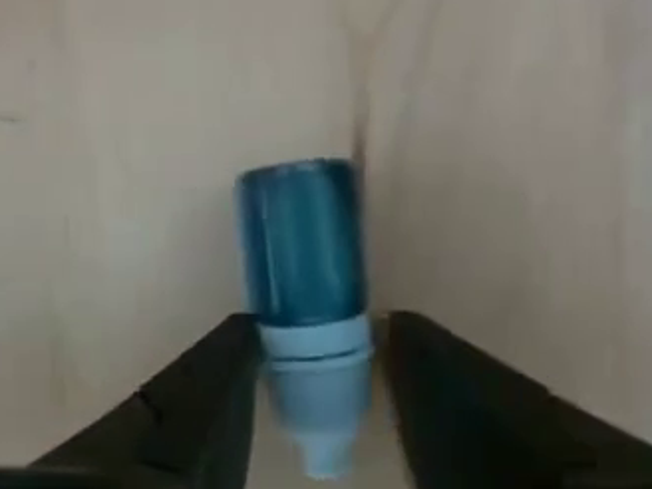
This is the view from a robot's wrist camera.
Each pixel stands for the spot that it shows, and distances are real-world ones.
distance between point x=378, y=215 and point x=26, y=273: 5.8 cm
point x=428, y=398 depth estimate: 9.1 cm
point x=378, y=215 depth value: 10.4 cm
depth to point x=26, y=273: 10.2 cm
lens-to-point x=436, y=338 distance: 9.5 cm
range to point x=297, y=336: 8.5 cm
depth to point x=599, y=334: 10.6 cm
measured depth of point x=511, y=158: 10.5 cm
